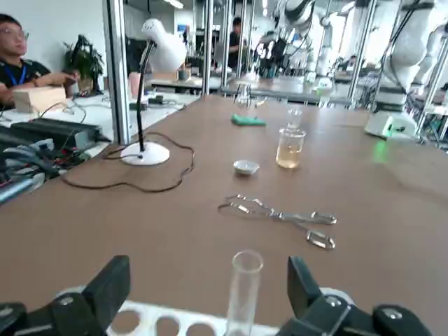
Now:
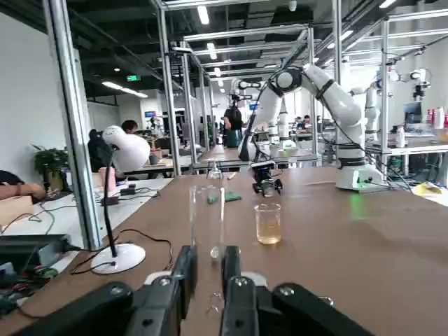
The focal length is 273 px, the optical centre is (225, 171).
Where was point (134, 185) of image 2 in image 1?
[161, 97]
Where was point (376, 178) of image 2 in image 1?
[409, 129]
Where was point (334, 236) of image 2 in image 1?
[351, 172]
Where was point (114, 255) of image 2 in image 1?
[142, 150]
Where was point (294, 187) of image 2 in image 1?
[322, 124]
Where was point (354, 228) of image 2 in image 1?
[373, 169]
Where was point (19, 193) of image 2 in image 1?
[54, 83]
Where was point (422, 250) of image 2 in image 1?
[434, 198]
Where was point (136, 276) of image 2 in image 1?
[159, 172]
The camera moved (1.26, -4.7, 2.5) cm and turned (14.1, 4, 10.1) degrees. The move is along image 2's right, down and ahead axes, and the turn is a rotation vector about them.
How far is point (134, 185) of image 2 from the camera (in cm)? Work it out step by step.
Match in image 1: (161, 97)
Lens distortion: small
Without the rotation = (161, 97) rotated by (-14.1, -4, -10.1) degrees = (137, 179)
Shift in y = 179 - 185 = -6 px, too small to triangulate
Depth ≈ 170.4 cm
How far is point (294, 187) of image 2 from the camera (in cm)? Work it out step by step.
Match in image 1: (322, 124)
Lens distortion: small
Without the rotation = (322, 124) rotated by (-14.1, -4, -10.1) degrees = (296, 178)
Shift in y = 178 - 187 = -9 px, too small to triangulate
Depth ≈ 137.0 cm
